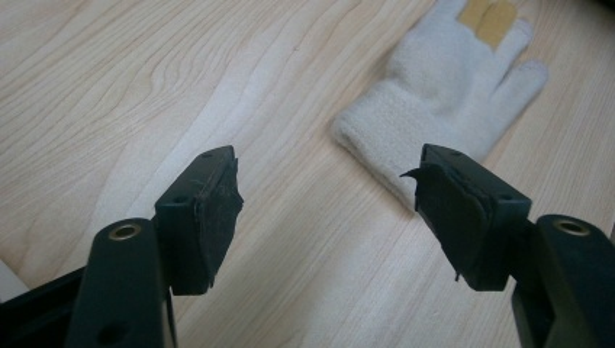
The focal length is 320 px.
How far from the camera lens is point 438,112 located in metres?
0.187

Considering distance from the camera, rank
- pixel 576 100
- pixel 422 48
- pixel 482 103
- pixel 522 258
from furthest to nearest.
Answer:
pixel 576 100
pixel 482 103
pixel 422 48
pixel 522 258

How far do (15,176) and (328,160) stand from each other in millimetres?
159

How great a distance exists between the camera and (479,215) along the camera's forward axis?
0.074 metres

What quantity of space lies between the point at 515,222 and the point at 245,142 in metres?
0.138

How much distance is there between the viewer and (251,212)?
16.5 centimetres

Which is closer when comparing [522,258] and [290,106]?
[522,258]

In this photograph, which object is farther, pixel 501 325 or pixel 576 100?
pixel 576 100

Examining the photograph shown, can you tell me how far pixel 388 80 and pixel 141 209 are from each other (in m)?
0.154

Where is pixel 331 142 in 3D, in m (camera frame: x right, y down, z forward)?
(0.015, -0.018, 0.189)

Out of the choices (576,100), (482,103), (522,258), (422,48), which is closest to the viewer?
(522,258)

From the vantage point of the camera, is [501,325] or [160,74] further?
[160,74]

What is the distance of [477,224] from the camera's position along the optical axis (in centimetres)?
7.5

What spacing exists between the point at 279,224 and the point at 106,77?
131 mm

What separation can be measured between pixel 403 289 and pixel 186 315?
0.108 metres

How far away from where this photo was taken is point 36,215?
0.147m

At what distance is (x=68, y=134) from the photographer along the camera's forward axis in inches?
6.47

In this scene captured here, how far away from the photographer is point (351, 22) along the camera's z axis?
9.01 inches

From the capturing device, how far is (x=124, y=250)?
0.066 metres

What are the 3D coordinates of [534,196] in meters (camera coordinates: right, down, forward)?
(0.146, 0.015, 0.199)

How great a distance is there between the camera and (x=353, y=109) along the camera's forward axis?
0.181m

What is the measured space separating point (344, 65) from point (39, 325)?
7.81 inches

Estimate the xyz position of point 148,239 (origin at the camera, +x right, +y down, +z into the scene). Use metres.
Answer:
(-0.035, 0.015, 0.069)
